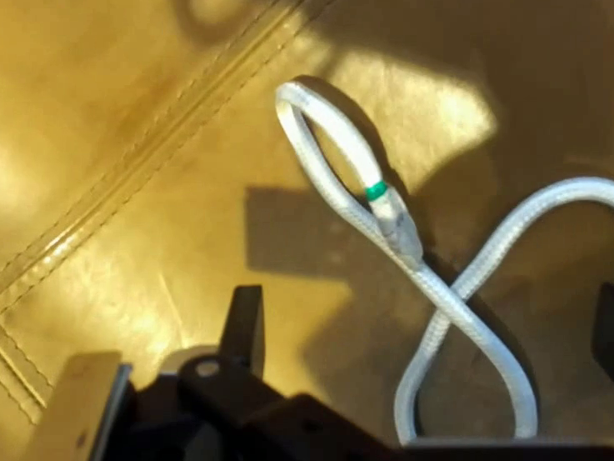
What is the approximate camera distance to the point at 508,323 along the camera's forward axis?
0.196 m

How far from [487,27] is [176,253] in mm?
125

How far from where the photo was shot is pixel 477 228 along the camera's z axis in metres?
0.192

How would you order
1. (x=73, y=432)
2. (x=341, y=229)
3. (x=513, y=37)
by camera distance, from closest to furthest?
(x=73, y=432) → (x=513, y=37) → (x=341, y=229)

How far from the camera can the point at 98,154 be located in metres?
0.211

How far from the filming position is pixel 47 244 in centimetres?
22.3

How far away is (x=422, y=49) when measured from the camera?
18.0cm

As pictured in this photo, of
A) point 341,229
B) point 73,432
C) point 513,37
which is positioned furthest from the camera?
point 341,229

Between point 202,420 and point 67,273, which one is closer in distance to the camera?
point 202,420

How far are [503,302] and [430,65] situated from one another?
7.8cm

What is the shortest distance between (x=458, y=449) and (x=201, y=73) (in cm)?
14.4

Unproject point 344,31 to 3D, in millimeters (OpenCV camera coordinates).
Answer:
(11, -60, 184)

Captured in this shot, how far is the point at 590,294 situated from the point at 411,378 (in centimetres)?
6.3

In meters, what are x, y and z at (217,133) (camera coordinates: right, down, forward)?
(-0.029, -0.032, 0.201)

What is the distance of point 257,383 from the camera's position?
0.362 feet

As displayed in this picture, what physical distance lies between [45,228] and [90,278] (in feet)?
0.078

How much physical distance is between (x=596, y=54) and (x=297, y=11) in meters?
0.087

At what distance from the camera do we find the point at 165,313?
22.2cm

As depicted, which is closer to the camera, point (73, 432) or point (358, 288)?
point (73, 432)

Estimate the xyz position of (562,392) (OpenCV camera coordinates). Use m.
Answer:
(0.084, 0.053, 0.198)

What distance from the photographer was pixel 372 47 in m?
0.183

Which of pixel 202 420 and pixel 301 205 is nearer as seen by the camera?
pixel 202 420

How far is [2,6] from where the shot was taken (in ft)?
0.669
